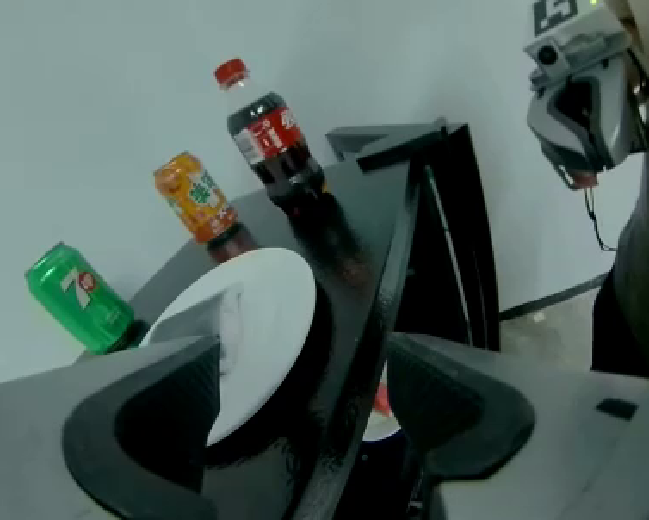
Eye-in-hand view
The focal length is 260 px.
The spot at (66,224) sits 28.5 centimeters from the camera.
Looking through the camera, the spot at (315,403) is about 10.9 centimeters away.
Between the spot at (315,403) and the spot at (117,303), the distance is 24.7 centimeters.
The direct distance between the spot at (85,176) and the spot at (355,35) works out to 61.7 centimeters.
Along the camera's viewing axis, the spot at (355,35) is 44.7 centimeters out.
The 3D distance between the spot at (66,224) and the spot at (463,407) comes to 48.3 centimeters.
